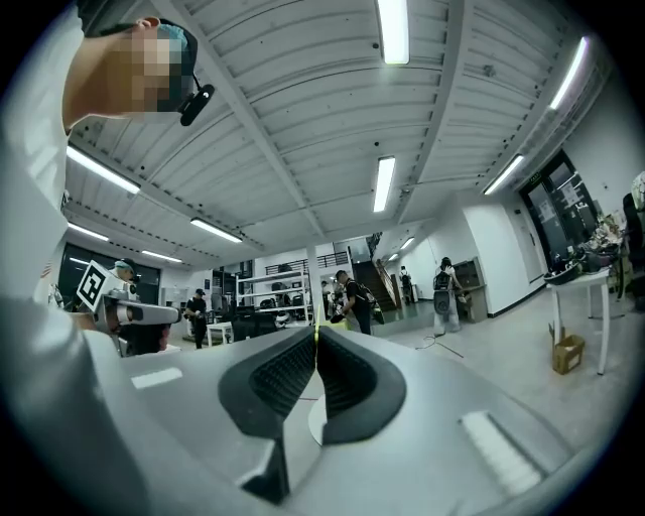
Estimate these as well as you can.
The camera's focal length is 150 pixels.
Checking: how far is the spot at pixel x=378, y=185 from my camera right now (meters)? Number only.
1.984

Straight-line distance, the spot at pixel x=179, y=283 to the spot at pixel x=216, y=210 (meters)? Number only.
4.626

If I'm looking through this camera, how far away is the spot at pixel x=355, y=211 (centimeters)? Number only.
339.6

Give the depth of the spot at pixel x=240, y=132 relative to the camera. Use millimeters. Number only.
1350

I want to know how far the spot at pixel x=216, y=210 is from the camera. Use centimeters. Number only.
255.8

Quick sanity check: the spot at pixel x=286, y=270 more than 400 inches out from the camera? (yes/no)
no

